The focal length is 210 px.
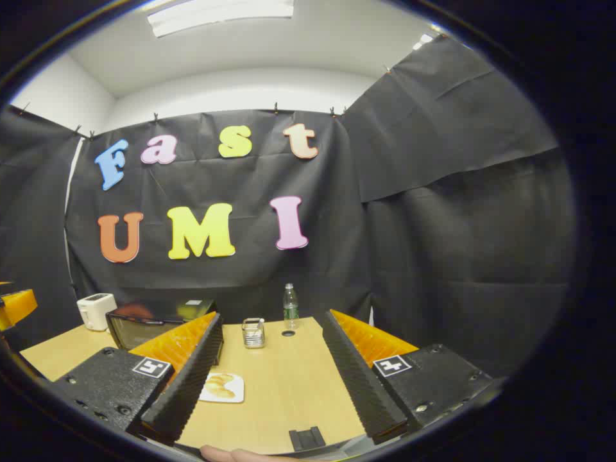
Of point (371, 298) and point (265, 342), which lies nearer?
point (265, 342)

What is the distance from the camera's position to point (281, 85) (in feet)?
5.210

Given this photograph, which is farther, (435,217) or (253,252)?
(253,252)

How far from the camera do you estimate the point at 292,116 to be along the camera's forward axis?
4.132ft

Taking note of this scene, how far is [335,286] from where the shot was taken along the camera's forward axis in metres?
1.043

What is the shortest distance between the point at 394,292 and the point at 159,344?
99.6cm

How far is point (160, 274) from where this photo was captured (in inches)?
33.13

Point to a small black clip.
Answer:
(306, 438)

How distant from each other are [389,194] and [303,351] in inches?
33.58

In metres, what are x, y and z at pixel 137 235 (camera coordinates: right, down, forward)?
(-0.907, 0.021, 0.836)

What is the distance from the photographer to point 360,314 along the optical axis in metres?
1.032

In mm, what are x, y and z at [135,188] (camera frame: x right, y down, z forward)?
(-993, -296, 873)

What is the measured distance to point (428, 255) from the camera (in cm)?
74.0

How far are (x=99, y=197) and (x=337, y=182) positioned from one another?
4.979ft

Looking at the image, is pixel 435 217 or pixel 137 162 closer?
pixel 435 217

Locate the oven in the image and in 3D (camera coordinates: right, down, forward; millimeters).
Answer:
[140,327], at (-477, 330, 393)

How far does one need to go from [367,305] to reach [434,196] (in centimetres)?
72.0

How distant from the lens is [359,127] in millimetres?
1113

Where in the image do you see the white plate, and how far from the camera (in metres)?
(236, 391), 0.338 metres

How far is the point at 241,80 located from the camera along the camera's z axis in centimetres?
146.5
